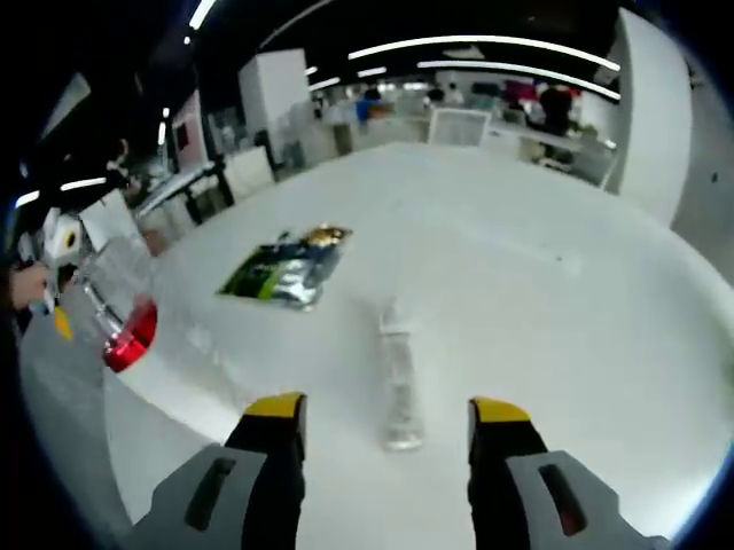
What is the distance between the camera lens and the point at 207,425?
0.145 m

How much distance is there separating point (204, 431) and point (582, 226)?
60.1cm

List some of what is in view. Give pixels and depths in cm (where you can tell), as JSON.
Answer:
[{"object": "small clear tube", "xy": [397, 372]}, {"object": "green foil packet", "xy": [287, 266], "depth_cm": 29.8}]

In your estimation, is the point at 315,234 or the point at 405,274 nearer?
the point at 405,274

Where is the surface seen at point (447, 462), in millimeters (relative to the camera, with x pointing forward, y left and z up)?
(125, -43, -115)

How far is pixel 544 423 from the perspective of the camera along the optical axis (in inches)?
5.10

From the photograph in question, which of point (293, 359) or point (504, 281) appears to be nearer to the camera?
point (293, 359)

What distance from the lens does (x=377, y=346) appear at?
200 mm

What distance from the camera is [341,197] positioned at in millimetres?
459

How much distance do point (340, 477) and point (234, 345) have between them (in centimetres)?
16.4

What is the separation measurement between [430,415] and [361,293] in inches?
5.48

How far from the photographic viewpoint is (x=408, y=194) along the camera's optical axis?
0.437 meters

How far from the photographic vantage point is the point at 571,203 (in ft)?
1.310

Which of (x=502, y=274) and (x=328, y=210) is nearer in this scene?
(x=502, y=274)

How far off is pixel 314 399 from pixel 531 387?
0.170 meters

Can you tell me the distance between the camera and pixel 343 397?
0.169 metres

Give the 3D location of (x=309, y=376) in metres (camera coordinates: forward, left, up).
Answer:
(0.183, 0.059, -0.073)

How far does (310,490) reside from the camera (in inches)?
4.50
